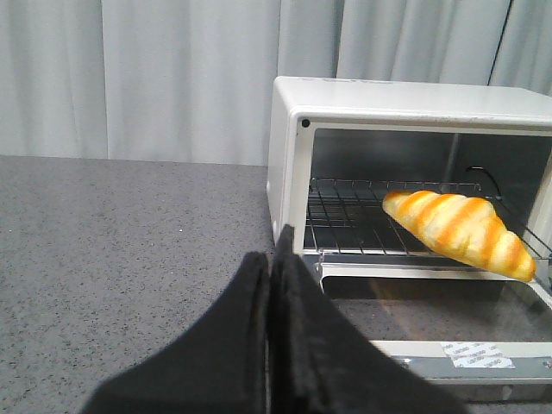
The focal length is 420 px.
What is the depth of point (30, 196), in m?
0.656
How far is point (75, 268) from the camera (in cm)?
49.0
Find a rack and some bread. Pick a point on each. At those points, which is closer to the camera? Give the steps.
Rack: at (348, 222), depth: about 60.1 cm
Bread: at (461, 228), depth: about 40.1 cm
Depths: 40.1 < 60.1
Closer to the camera: bread
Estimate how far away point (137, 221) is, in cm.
60.4
